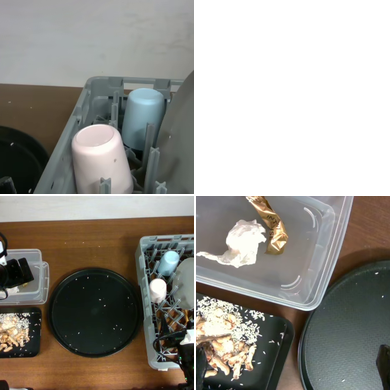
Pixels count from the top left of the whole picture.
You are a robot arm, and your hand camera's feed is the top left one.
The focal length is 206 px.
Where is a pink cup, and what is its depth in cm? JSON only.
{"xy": [101, 163], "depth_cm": 22.2}
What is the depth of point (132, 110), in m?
0.32
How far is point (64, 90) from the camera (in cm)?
61.1
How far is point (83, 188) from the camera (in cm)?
24.3
